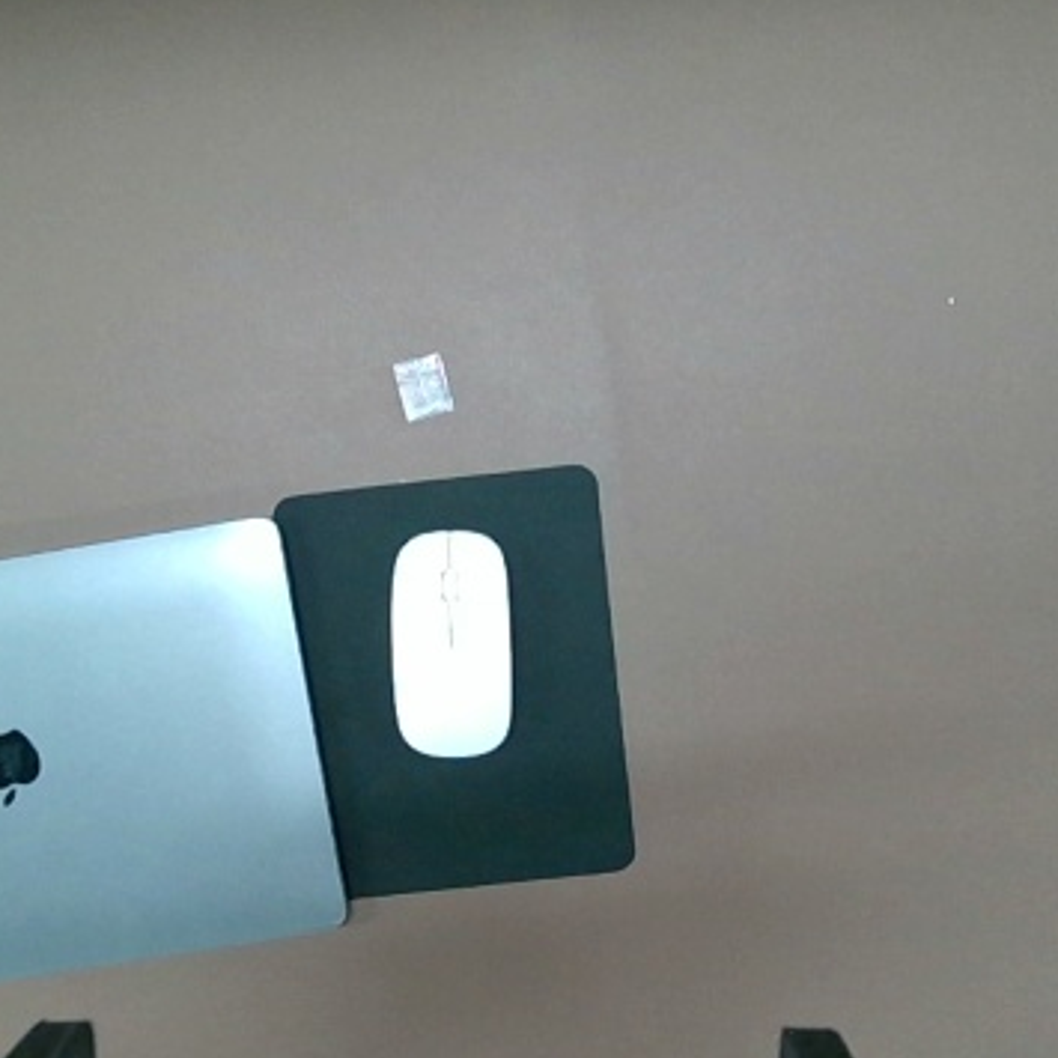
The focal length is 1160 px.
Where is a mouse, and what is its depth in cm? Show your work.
Pixel: (454, 645)
Edges: (453, 531), (453, 758)
Span in the image = 758 − 531 = 227 px
Physical span ≈ 11.4 cm
Depth = focal length × physical span ÷ span in the image = 1160 × 11.4 ÷ 227 = 58.3 cm
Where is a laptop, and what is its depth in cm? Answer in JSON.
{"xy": [16, 755], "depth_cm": 57.7}
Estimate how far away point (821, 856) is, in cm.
59.3
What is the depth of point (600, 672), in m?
0.585
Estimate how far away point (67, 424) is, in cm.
57.6
